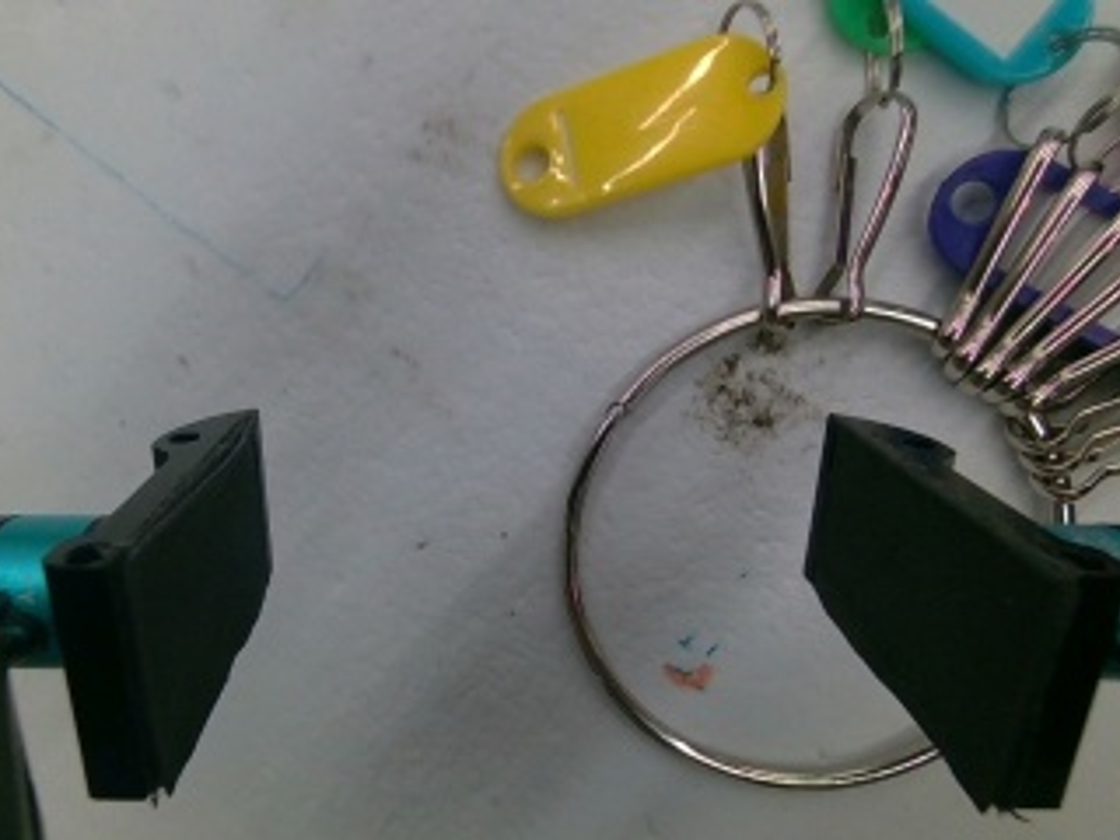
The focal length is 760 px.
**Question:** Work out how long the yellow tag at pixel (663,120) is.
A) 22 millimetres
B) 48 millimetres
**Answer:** B)

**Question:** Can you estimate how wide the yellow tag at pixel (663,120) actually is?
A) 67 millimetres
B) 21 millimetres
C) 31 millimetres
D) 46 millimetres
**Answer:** B)

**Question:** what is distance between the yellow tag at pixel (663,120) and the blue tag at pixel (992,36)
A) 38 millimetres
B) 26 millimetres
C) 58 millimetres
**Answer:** C)

